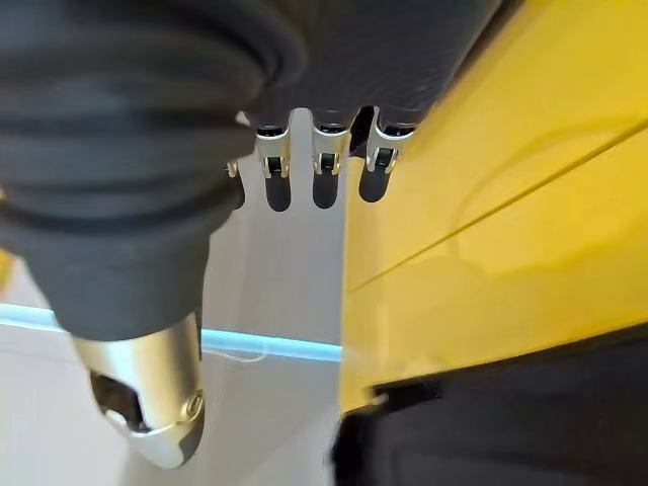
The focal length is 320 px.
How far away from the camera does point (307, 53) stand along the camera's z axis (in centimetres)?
6.2

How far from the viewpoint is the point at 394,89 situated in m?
0.080

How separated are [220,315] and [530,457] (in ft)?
1.856

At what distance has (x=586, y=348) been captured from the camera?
0.410 ft

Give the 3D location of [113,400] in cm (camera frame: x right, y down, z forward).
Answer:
(-4.9, 3.6, 8.1)

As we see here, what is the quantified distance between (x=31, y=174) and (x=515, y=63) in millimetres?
249

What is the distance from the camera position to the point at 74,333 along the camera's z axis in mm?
72

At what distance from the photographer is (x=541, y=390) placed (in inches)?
5.39

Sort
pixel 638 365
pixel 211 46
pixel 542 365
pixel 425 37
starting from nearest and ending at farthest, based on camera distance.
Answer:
1. pixel 211 46
2. pixel 425 37
3. pixel 638 365
4. pixel 542 365

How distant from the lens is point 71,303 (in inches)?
2.56

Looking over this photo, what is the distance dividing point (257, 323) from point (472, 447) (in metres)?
0.522

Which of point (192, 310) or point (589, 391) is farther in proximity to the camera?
point (589, 391)

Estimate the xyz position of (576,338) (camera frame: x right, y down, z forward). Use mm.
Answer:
(110, 33, 131)

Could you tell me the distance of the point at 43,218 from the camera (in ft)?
0.177

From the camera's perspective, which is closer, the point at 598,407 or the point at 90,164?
the point at 90,164

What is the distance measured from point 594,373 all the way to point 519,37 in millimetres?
197

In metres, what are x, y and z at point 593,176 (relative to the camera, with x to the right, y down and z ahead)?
(0.125, -0.036, 0.139)

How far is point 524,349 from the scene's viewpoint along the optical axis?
150 millimetres

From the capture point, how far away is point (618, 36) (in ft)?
0.459

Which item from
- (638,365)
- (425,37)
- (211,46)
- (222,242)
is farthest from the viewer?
(222,242)

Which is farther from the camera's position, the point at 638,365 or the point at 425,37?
the point at 638,365

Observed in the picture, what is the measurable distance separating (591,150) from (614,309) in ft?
0.236

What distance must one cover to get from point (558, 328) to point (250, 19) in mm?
162
